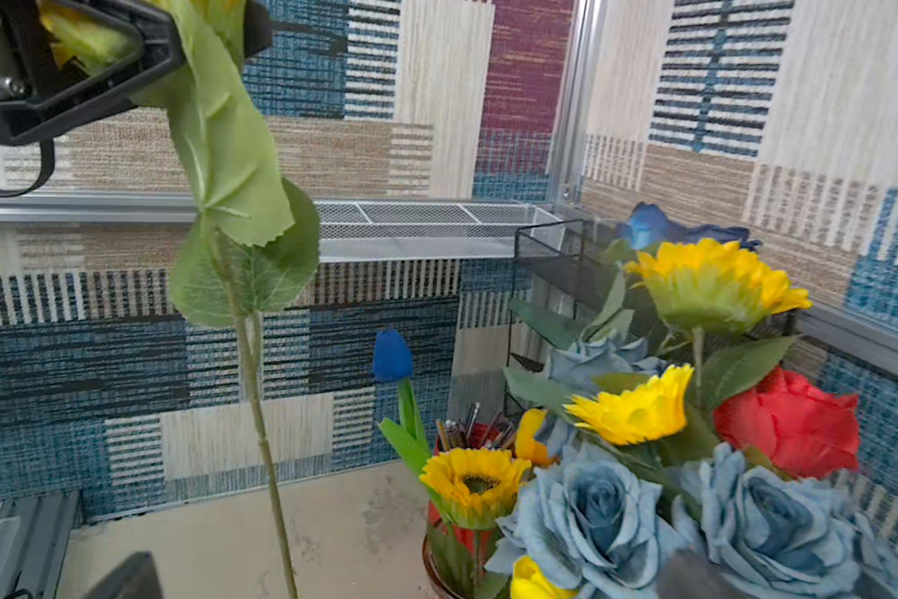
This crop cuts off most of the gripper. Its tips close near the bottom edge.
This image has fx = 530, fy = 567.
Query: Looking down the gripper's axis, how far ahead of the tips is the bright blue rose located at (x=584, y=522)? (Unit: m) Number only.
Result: 0.123
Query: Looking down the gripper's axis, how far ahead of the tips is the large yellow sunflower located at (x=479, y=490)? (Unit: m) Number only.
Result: 0.256
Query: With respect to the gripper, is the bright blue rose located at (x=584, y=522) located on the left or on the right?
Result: right
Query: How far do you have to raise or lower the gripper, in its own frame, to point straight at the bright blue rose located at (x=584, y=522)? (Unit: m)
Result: down by 0.125
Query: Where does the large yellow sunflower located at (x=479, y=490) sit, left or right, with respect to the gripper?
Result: right
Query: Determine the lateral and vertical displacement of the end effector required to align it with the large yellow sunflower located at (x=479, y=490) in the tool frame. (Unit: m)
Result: right by 0.053 and down by 0.244
